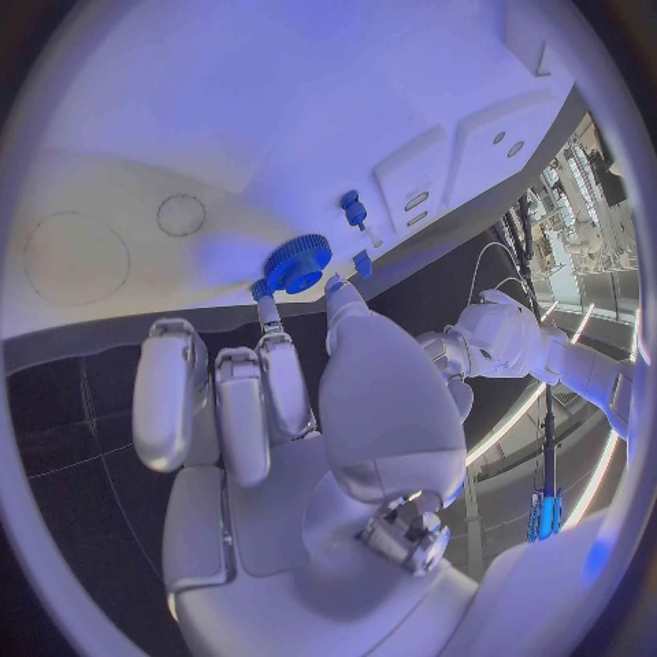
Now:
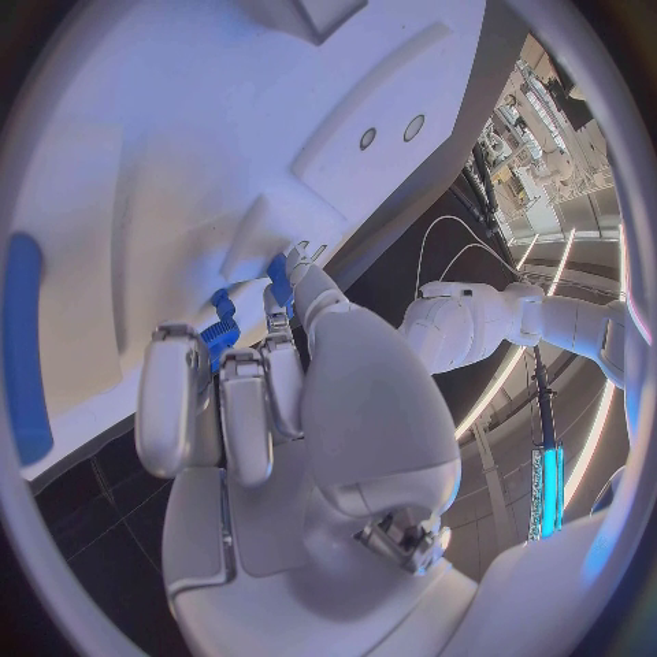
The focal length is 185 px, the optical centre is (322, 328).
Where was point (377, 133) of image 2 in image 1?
[502, 138]
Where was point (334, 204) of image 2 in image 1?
[456, 176]
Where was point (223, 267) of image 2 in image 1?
[382, 164]
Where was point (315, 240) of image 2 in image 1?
[428, 200]
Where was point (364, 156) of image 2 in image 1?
[488, 150]
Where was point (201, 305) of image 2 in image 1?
[334, 193]
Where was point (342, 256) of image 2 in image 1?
[413, 243]
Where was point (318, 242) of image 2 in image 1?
[427, 205]
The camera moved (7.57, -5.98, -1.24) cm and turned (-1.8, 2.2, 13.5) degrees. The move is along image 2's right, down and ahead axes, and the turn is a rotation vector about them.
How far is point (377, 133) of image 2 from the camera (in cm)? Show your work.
In image 1: (502, 138)
Lens distortion: too large to triangulate
Depth ~ 8.6 cm
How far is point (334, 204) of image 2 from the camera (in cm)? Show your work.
In image 1: (456, 176)
Lens distortion: too large to triangulate
Depth ~ 12.9 cm
